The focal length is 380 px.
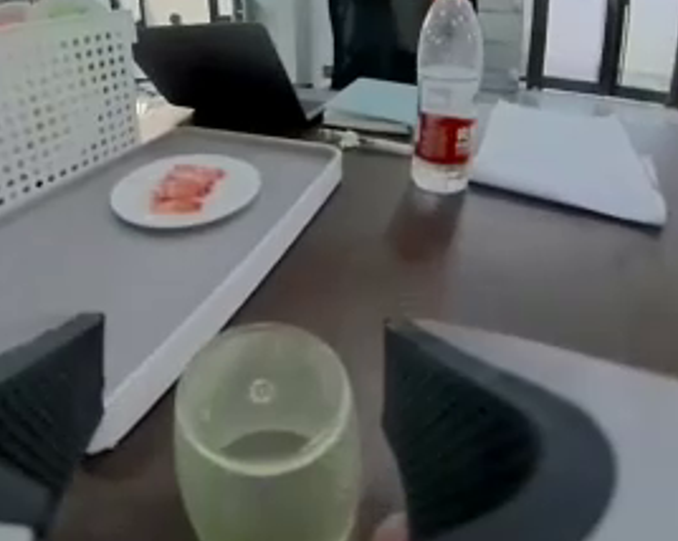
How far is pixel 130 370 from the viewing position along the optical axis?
0.691 ft

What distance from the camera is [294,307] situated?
0.284 m

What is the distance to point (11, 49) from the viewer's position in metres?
0.223

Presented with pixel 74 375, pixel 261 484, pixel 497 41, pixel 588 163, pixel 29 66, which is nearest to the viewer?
pixel 74 375

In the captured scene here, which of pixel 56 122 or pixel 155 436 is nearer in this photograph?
pixel 155 436

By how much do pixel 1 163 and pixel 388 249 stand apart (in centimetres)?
37.8

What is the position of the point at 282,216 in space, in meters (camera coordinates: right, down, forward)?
(-0.050, -0.047, 0.342)

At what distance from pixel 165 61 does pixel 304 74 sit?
3793 mm

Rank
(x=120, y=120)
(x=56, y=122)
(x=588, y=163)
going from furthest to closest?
(x=588, y=163) → (x=120, y=120) → (x=56, y=122)

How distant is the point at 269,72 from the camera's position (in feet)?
1.477

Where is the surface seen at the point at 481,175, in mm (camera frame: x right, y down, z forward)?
(162, -97, 423)

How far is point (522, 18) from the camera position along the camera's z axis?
3073 millimetres

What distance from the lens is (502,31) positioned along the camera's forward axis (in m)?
3.185

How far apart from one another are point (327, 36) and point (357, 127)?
3.858 metres

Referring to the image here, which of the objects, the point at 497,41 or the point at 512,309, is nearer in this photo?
the point at 512,309

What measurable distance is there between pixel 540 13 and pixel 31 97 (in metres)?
4.252

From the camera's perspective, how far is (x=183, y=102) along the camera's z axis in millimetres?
600

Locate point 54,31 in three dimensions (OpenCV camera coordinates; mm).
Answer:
(-278, -220, 253)

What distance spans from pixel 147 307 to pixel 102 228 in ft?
0.377

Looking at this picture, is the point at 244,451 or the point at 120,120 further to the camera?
the point at 120,120

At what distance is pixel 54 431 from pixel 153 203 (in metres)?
0.295

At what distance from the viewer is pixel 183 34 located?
410 millimetres

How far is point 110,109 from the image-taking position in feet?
1.196
